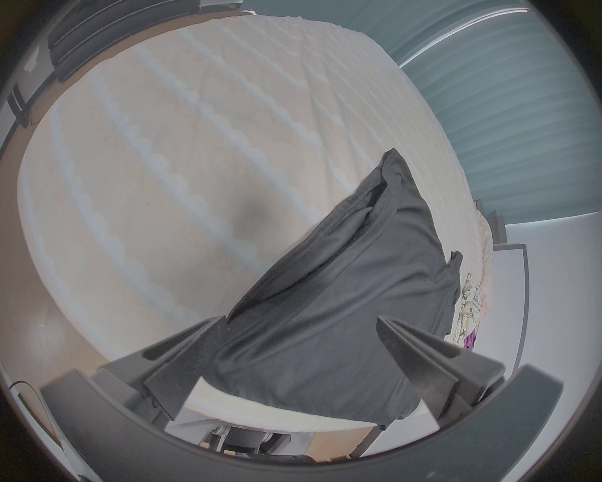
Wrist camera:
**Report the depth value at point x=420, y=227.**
~28.7 centimeters.

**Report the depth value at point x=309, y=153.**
~18.4 centimeters.

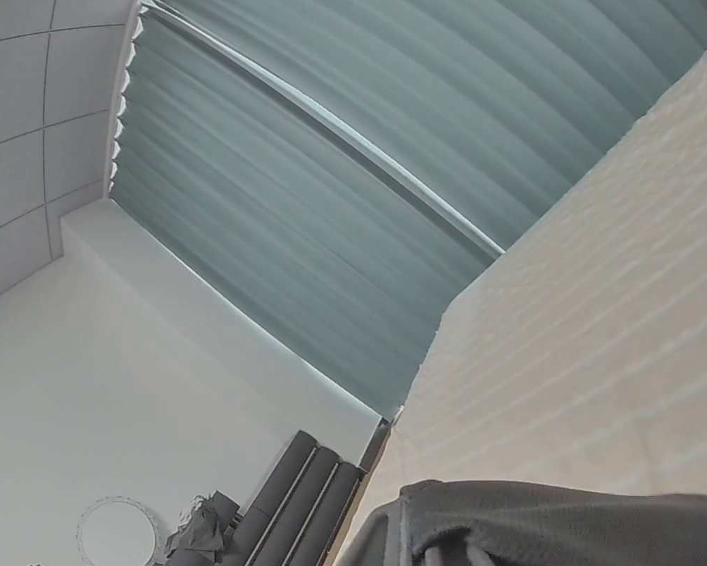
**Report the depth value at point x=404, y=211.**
~179.7 centimeters.

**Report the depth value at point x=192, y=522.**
~165.3 centimeters.

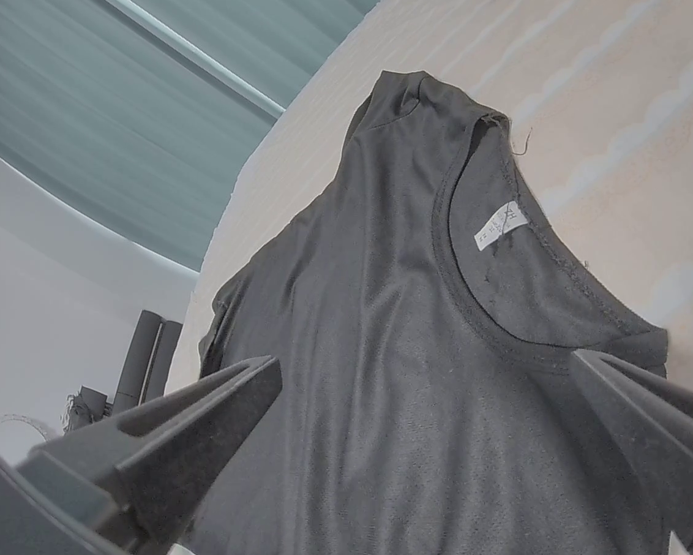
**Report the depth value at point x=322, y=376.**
~25.8 centimeters.

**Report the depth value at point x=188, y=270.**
~258.5 centimeters.

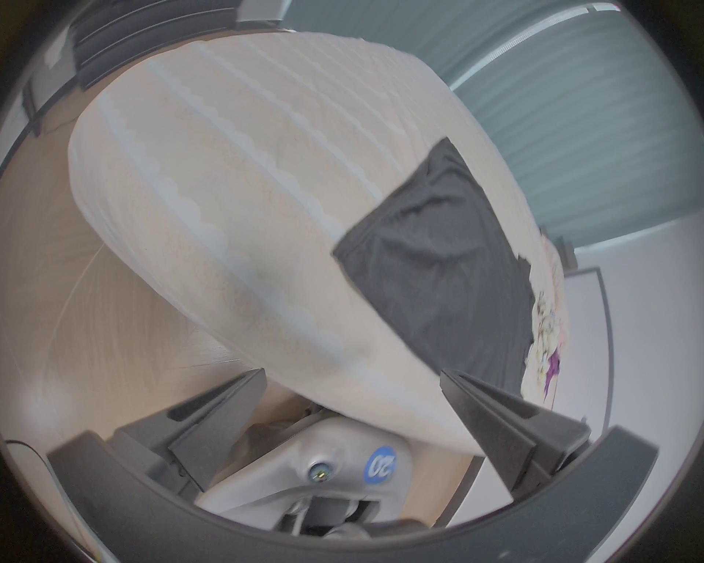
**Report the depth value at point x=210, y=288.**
~10.8 centimeters.

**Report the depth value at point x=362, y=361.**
~15.1 centimeters.

